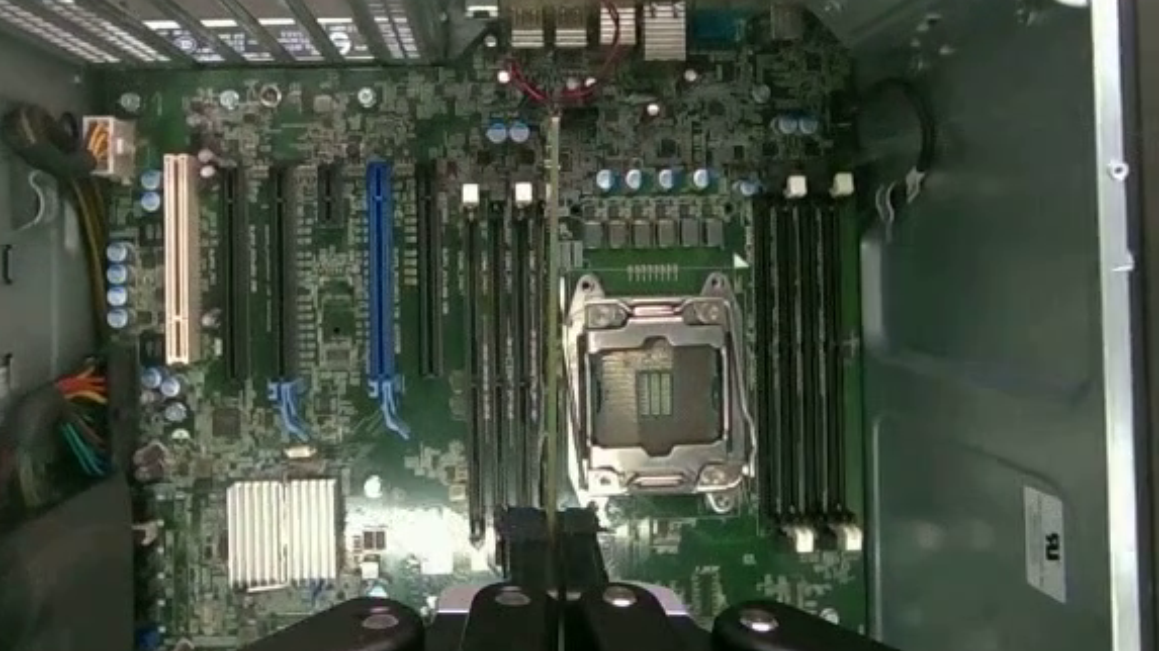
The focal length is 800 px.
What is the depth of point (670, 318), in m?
0.338
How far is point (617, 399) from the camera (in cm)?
33.9
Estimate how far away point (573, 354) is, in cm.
33.9
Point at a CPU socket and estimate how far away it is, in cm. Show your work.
Location: (662, 425)
Edge pixels: (655, 297), (663, 491)
Span in pixels = sqrt((663 - 655)^2 + (491 - 297)^2) = 194 px
Real span ≈ 8.2 cm
Distance = focal length * real span / span in pixels = 800 * 8.2 / 194 = 33.8 cm
